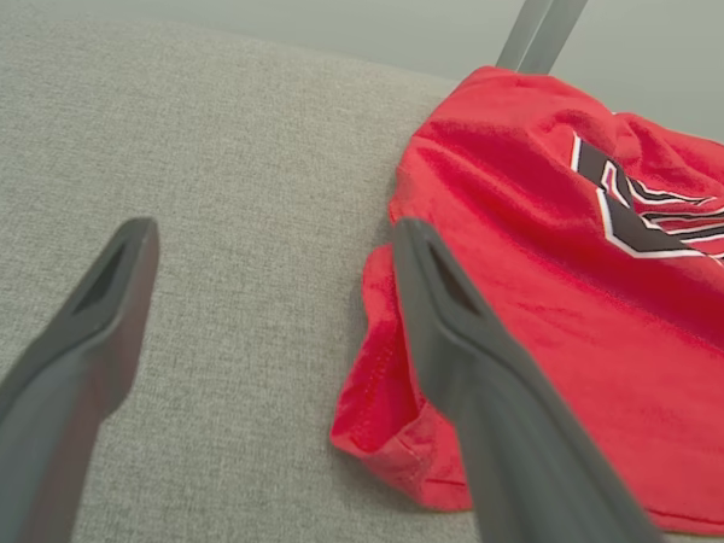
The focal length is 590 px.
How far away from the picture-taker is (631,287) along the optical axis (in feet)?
0.961

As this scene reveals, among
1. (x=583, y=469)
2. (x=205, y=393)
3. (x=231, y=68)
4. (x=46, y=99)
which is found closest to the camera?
(x=583, y=469)

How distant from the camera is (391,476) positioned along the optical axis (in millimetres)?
186

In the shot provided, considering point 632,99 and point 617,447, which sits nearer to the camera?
point 617,447

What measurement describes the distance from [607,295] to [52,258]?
24.6 centimetres

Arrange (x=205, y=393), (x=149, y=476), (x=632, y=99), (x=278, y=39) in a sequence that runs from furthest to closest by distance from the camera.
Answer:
(x=632, y=99) → (x=278, y=39) → (x=205, y=393) → (x=149, y=476)

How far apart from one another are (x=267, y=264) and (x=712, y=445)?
0.183 m

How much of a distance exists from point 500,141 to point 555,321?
9.9 cm

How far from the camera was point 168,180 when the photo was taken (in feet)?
0.875

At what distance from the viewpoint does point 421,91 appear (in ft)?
1.416

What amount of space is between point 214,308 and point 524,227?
158 mm

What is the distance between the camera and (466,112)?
342 mm

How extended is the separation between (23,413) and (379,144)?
0.300 m

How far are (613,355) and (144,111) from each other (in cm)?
25.5

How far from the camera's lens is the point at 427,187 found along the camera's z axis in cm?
28.8

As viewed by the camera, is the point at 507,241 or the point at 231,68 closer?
the point at 507,241

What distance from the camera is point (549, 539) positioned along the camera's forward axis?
0.065m

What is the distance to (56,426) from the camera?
2.56 inches

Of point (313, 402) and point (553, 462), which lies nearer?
point (553, 462)

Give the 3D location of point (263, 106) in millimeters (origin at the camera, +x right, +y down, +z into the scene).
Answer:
(-58, -99, 342)

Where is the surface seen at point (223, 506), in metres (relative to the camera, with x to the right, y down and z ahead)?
(-0.042, 0.071, 0.182)

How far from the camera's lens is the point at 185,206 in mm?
258

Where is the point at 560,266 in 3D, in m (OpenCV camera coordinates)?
(0.092, -0.004, 0.300)
